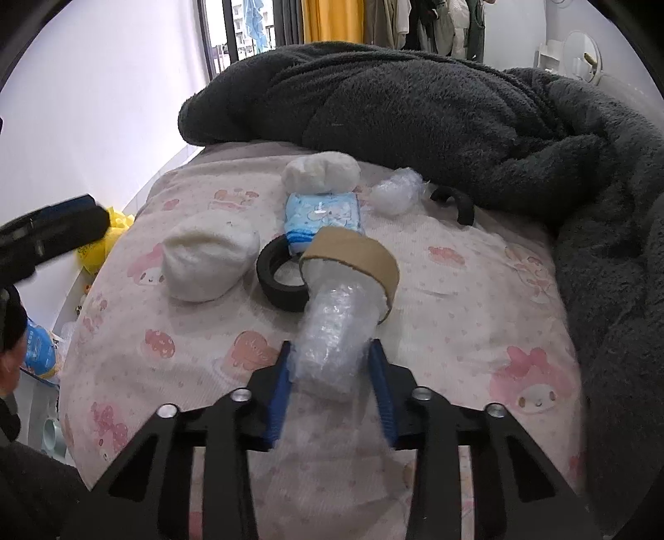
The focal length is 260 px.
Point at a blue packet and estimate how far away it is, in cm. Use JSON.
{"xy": [307, 212], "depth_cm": 18.6}
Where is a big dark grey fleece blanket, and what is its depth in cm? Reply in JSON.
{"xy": [448, 122], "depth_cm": 20.1}
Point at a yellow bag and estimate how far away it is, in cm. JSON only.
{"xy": [118, 220], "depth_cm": 82.3}
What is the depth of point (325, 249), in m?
0.115
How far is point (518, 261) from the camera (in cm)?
17.1
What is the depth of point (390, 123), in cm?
22.9
